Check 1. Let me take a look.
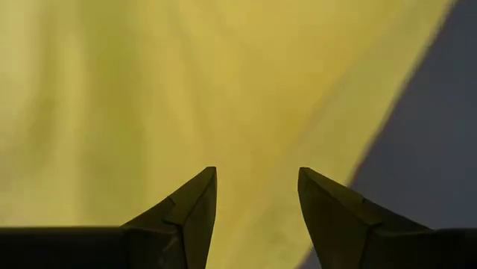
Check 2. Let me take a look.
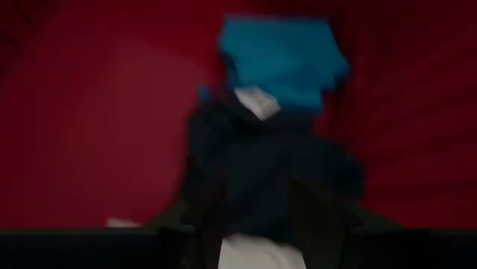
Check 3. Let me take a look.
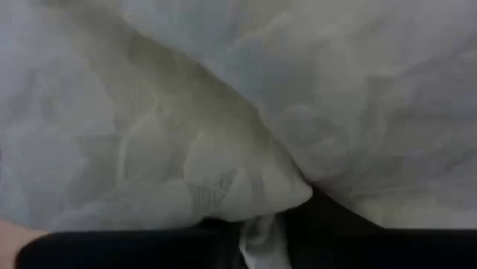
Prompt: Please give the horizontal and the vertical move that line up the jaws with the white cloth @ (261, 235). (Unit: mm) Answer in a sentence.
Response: The horizontal and vertical correction to target the white cloth @ (261, 235) is 3mm left and 4mm down.

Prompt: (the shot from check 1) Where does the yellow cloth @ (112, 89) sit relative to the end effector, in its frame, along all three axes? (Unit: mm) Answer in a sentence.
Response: My fingers reach the yellow cloth @ (112, 89) once I move 98mm left, 30mm up and 68mm forward.

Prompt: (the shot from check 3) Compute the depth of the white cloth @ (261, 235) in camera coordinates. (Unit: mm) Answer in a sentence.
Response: From where the picture was taken, the white cloth @ (261, 235) is about 82mm away.

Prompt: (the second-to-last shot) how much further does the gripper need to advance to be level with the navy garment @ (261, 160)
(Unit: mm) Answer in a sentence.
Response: The approach depth from the fingertips to the navy garment @ (261, 160) is about 129mm.

